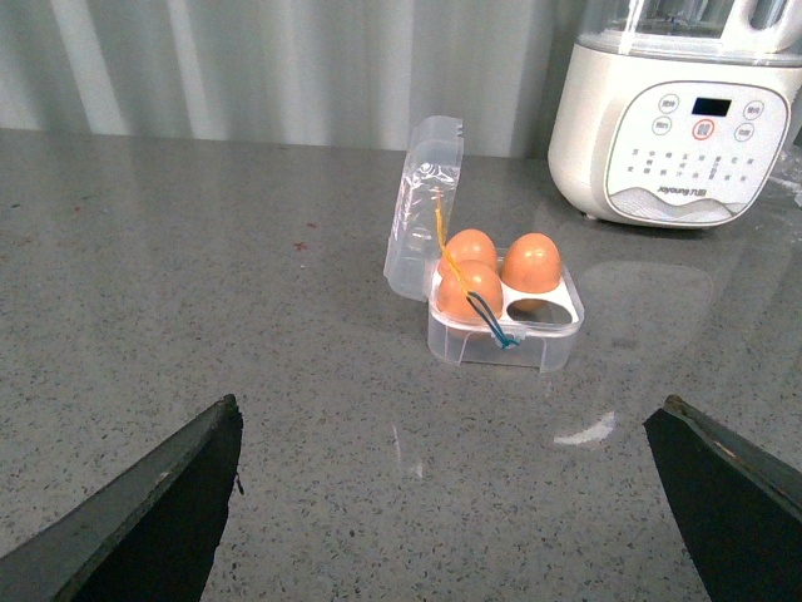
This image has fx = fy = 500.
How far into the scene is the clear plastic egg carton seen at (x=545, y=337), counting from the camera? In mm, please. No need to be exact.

309 millimeters

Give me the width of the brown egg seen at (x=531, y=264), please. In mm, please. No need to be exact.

39 millimeters

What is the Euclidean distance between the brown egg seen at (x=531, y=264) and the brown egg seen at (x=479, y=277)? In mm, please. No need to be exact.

53 millimeters

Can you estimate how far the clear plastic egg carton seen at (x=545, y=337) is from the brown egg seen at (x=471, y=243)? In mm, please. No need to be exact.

84 millimeters

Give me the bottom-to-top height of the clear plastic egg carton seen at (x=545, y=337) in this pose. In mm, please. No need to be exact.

34 millimeters

